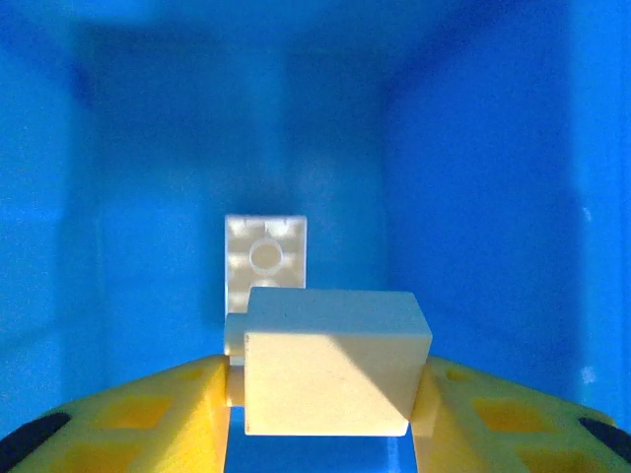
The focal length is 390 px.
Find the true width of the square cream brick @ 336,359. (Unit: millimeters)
38

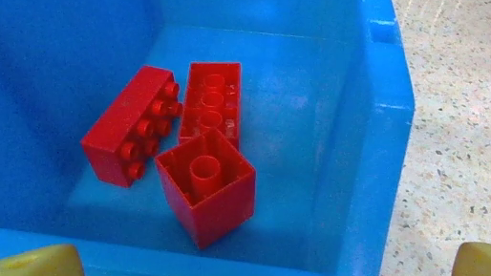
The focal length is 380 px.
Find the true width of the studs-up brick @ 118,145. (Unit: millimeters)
32

